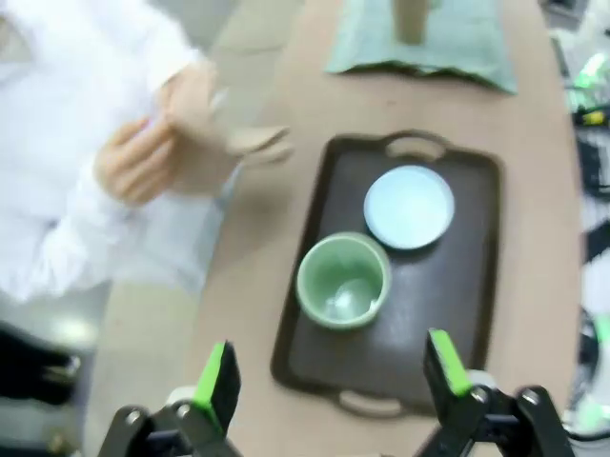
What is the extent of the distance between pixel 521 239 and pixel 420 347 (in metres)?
0.224

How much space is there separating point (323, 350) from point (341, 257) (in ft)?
0.511

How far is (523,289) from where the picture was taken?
0.430m

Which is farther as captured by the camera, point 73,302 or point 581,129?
point 73,302

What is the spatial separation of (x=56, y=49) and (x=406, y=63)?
0.572 metres

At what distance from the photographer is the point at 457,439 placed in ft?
0.238

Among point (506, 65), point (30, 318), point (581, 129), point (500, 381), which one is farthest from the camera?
point (30, 318)

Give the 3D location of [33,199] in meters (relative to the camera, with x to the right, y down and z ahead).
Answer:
(-0.366, -0.046, 0.365)

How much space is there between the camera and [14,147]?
0.324m

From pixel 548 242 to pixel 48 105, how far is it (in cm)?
74.1

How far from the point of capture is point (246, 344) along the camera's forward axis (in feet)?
1.610

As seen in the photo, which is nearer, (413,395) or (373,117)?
(413,395)

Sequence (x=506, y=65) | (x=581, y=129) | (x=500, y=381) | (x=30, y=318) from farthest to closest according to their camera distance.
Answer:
(x=30, y=318)
(x=581, y=129)
(x=506, y=65)
(x=500, y=381)

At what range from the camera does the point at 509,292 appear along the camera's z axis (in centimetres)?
43.4

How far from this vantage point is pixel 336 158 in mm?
551

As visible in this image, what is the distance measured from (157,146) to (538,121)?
1.987ft

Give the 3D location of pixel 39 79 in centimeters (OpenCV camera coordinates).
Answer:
(-35.0, -20.3, 32.6)

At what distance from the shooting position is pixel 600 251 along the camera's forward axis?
0.522 metres

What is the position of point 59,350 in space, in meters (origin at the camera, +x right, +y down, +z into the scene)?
(-1.275, 0.608, 1.406)

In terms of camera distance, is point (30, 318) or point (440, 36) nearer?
point (440, 36)

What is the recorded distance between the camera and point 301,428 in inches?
17.05

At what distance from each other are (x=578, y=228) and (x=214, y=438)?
0.583 m

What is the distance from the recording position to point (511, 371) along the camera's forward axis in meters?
0.398
